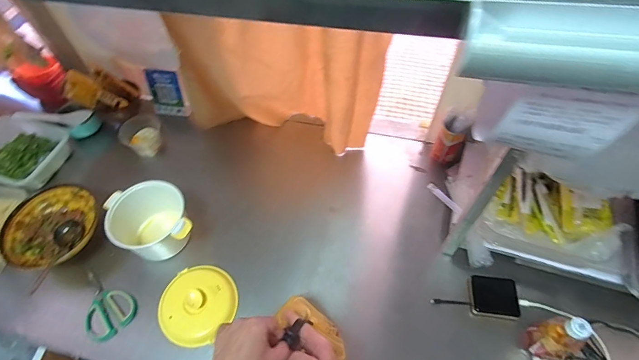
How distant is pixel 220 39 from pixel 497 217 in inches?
27.67

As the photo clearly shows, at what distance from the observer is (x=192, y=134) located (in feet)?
3.582

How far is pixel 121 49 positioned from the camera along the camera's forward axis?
1068mm

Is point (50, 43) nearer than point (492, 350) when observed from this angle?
No

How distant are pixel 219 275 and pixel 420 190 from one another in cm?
56.3

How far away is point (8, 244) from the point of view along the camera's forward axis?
82.8 centimetres

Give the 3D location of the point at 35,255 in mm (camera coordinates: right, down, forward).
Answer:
(-706, 186, 830)

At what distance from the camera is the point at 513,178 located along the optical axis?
77.8 cm

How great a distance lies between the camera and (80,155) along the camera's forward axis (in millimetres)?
1043

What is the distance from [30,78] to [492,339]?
4.971ft

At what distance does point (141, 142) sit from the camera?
100.8 cm

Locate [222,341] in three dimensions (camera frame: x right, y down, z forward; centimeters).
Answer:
(-13.8, 22.7, 48.6)

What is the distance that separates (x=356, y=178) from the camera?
3.335 feet

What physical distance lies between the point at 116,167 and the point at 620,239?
1.199 meters

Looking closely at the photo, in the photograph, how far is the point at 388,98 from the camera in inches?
46.38

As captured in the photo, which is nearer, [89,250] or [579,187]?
[579,187]

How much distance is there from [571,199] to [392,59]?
0.747 meters

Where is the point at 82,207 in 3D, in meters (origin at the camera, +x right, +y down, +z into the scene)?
(-0.615, 0.071, 0.879)

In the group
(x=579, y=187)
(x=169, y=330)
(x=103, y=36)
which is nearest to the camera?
(x=579, y=187)

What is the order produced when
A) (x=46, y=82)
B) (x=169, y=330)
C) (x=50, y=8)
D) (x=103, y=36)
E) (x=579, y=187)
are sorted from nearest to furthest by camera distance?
(x=579, y=187) < (x=169, y=330) < (x=50, y=8) < (x=103, y=36) < (x=46, y=82)

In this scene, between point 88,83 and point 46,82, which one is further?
point 46,82

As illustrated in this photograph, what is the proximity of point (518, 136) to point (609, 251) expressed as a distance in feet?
2.166

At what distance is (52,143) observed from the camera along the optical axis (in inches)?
41.52
